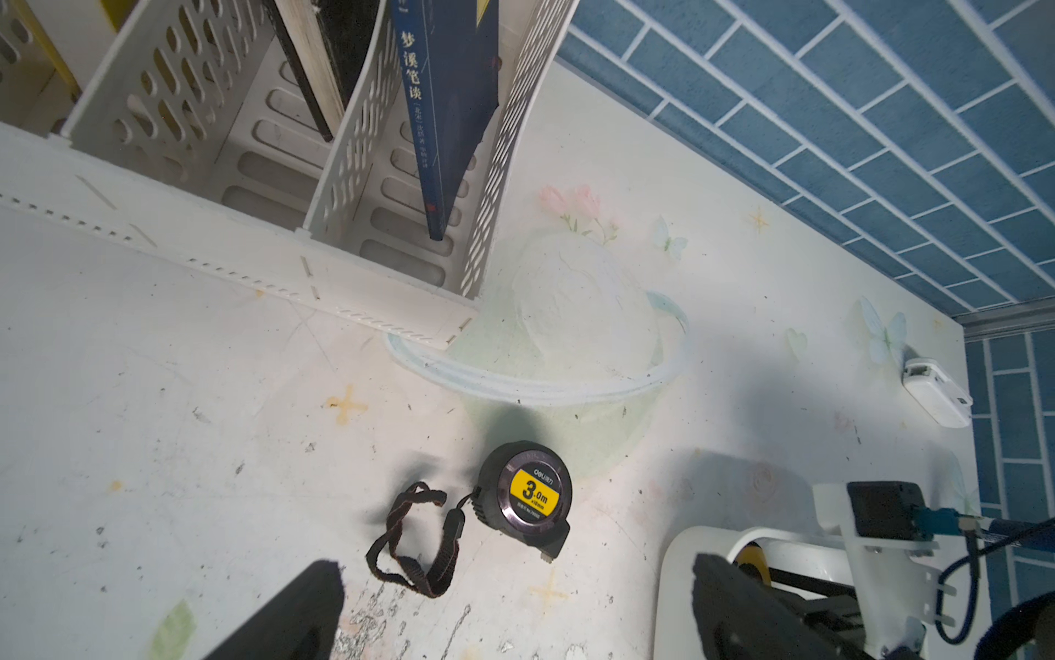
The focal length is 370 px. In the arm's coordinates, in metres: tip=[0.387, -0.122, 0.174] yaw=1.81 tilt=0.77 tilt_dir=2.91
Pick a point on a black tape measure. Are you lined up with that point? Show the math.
Black tape measure: at (522, 493)
Going straight down, the gripper lands at: (418, 486)
Offset right in the image ~ 0.059 m
Offset up in the image ~ -0.004 m
Image right, in the arm's axes = (cos(yaw), sin(yaw)) = (cos(1.81), sin(1.81)) = (-0.237, 0.972)
Image up, in the arm's axes = (-sin(yaw), cos(yaw)) = (-0.972, -0.237)
Move = offset right * image right + offset up * image up = 0.059 * (-0.237, 0.972) + (-0.004) * (-0.972, -0.237) = (-0.010, 0.058) m
Target = tip + move = (0.387, -0.122) + (-0.010, 0.058) = (0.377, -0.064) m
Distance to move = sqrt((-0.010)**2 + 0.058**2) = 0.059 m
Lined up (within 0.02 m)? 0.059 >= 0.02, so no
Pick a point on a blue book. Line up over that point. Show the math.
Blue book: at (445, 31)
Going straight down, the gripper lands at: (418, 486)
Offset right in the image ~ -0.016 m, after correcting for the viewing angle (in raw pixels, the point is right of the landing spot)
Offset up in the image ~ 0.189 m
Image right, in the arm's axes = (cos(yaw), sin(yaw)) = (cos(1.81), sin(1.81)) = (-0.237, 0.972)
Image up, in the arm's axes = (-sin(yaw), cos(yaw)) = (-0.972, -0.237)
Move = offset right * image right + offset up * image up = -0.016 * (-0.237, 0.972) + 0.189 * (-0.972, -0.237) = (-0.180, -0.060) m
Target = tip + move = (0.387, -0.122) + (-0.180, -0.060) = (0.207, -0.182) m
Distance to move = sqrt((-0.180)**2 + (-0.060)**2) = 0.190 m
Already lined up (within 0.02 m)? 0.190 >= 0.02, so no
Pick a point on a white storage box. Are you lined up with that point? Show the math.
White storage box: at (291, 214)
Going straight down, the gripper lands at: (418, 486)
Offset right in the image ~ -0.086 m
Offset up in the image ~ 0.159 m
Image right, in the arm's axes = (cos(yaw), sin(yaw)) = (cos(1.81), sin(1.81)) = (-0.237, 0.972)
Image up, in the arm's axes = (-sin(yaw), cos(yaw)) = (-0.972, -0.237)
Move = offset right * image right + offset up * image up = -0.086 * (-0.237, 0.972) + 0.159 * (-0.972, -0.237) = (-0.134, -0.121) m
Target = tip + move = (0.387, -0.122) + (-0.134, -0.121) = (0.253, -0.243) m
Distance to move = sqrt((-0.134)**2 + (-0.121)**2) = 0.181 m
Lined up (within 0.02 m)? 0.181 >= 0.02, so no
